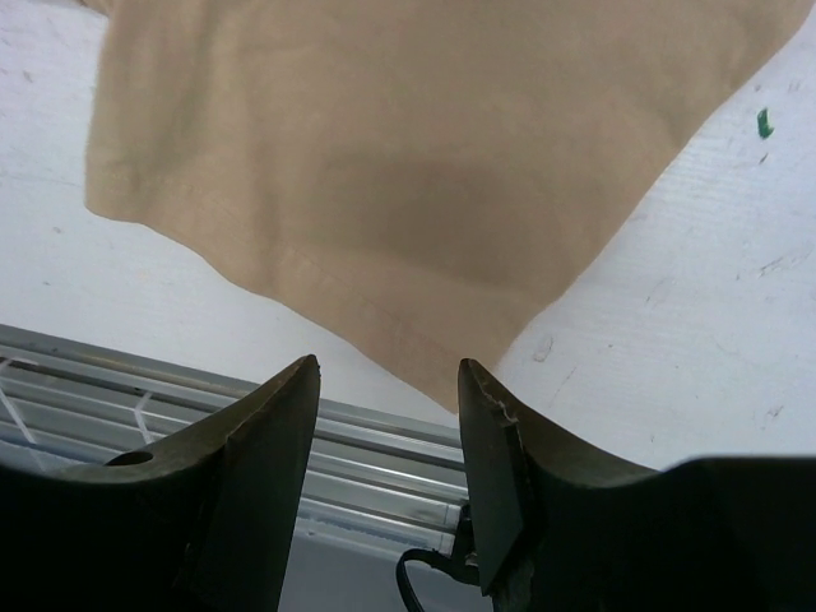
What's the camera's distance to the tan cloth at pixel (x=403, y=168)? No need to be exact. Tell me briefly.
Answer: Estimated at 17 centimeters.
